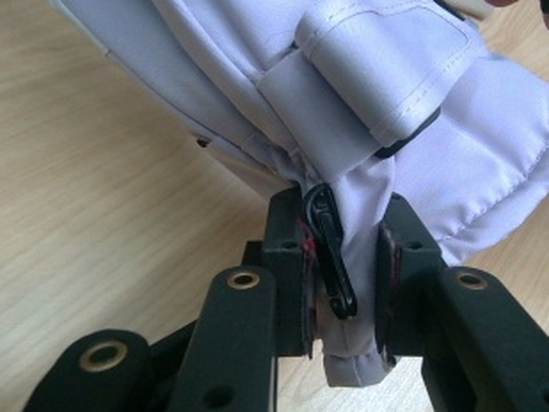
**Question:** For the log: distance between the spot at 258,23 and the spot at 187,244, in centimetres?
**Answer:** around 12.1 centimetres

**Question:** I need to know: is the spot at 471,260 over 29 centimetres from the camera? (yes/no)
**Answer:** no

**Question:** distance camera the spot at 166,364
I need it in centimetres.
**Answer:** around 6.5 centimetres

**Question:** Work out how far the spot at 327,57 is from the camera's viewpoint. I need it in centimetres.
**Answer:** around 7.6 centimetres

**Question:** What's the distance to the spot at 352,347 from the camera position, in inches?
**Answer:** around 3.6 inches

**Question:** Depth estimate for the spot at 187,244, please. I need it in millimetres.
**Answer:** around 185 millimetres

